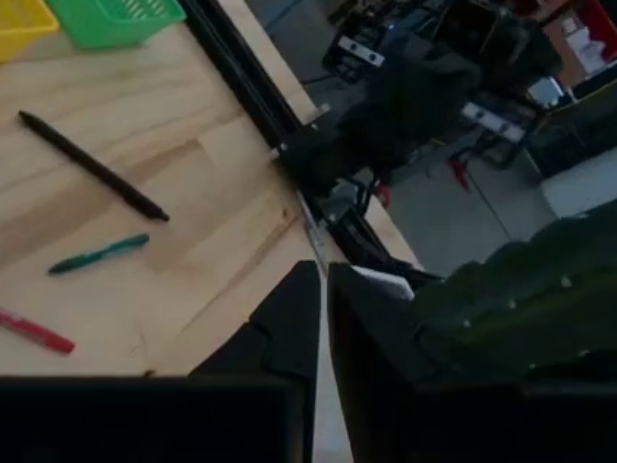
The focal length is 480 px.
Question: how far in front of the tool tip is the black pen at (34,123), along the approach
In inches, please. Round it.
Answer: 11in.

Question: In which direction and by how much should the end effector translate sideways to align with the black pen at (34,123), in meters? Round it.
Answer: Left 0.21m.

